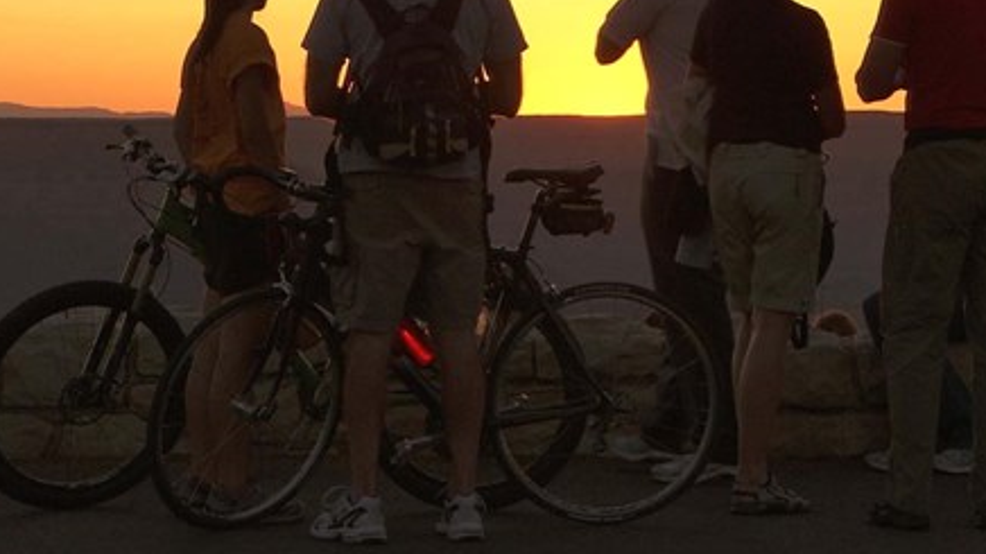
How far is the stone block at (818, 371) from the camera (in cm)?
888.3
